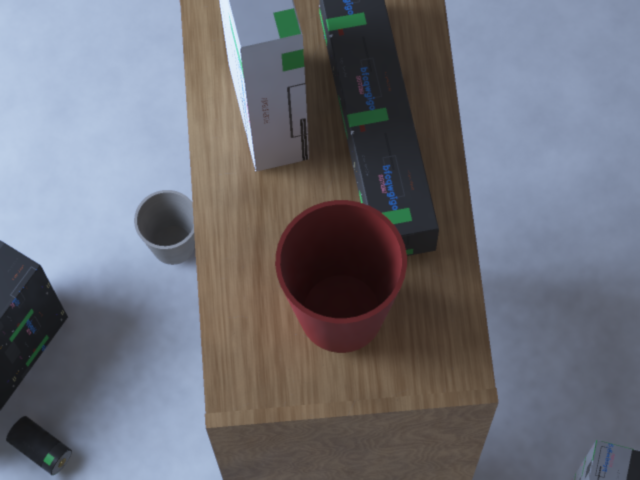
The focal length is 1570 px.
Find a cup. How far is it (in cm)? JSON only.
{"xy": [341, 272], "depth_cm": 102.0}
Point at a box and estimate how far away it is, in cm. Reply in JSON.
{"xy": [379, 118], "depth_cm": 102.5}
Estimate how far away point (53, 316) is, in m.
1.647
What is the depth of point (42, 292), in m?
1.581
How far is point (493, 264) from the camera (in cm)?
170.5
